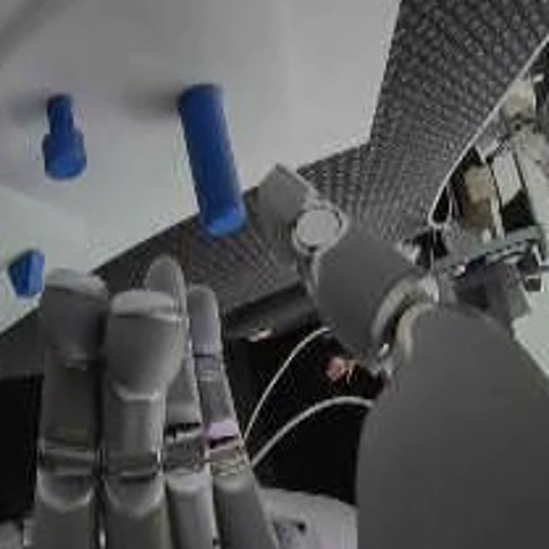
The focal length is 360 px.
### Estimate the distance from the camera to pixel (405,3).
Options: 12.8 centimeters | 26.5 centimeters
12.8 centimeters

### Checking: how far is pixel (474,53) from my camera right now?
Options: 16.5 centimeters | 10.9 centimeters | 24.8 centimeters
16.5 centimeters

### Pixel (474,172) is it farther from camera than pixel (216,130)?
Options: Yes | No
Yes

